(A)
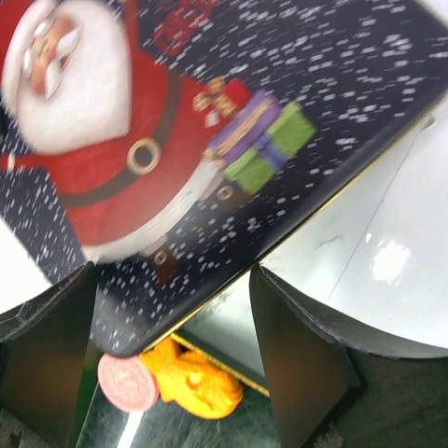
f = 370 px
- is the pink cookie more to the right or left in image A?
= left
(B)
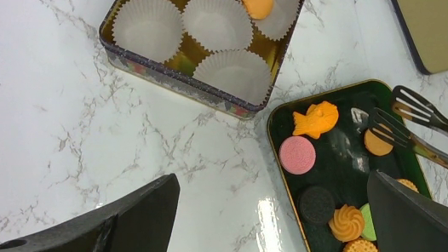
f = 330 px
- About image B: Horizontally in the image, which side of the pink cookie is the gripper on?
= left
